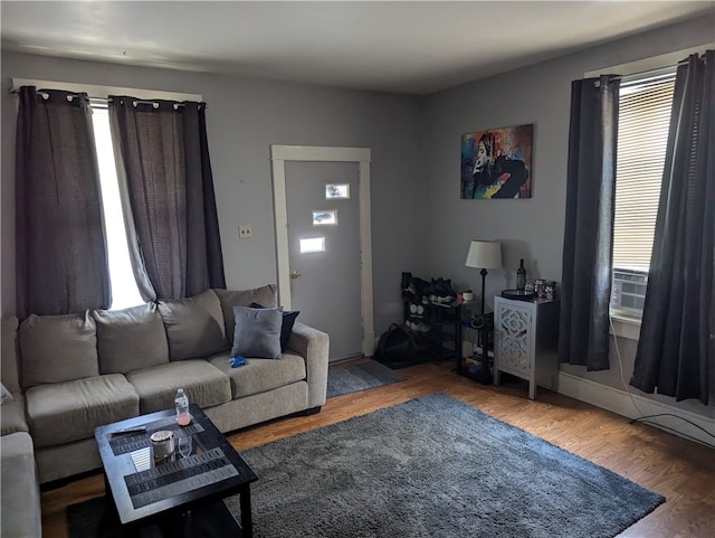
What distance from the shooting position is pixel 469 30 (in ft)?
9.65

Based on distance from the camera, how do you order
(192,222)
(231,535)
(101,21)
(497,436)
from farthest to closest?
1. (192,222)
2. (497,436)
3. (101,21)
4. (231,535)

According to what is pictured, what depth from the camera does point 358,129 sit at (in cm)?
459

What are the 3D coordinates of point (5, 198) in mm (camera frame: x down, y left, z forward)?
(-453, 2267, 3184)

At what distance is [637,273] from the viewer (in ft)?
10.8

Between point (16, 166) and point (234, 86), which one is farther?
point (234, 86)

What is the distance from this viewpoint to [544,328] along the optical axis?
3.69 metres

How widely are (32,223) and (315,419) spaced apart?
2258 mm

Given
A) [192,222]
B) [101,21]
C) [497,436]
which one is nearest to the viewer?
[101,21]

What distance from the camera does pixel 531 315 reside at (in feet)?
11.9

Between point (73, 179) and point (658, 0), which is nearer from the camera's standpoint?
point (658, 0)

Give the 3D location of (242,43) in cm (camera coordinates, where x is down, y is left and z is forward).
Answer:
(-140, 71, 307)

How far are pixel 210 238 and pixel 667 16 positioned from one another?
10.8 feet

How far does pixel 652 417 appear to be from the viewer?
326 centimetres

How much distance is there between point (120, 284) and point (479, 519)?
2818mm

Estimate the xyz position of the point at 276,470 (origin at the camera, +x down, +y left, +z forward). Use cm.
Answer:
(114, 46, 279)

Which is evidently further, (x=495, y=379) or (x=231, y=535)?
(x=495, y=379)

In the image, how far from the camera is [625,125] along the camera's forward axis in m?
3.29

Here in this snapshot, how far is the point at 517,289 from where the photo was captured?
157 inches

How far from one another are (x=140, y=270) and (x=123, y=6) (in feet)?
5.81

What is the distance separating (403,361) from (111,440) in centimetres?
278

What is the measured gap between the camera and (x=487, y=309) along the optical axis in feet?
14.6

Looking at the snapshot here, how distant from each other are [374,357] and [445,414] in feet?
4.68
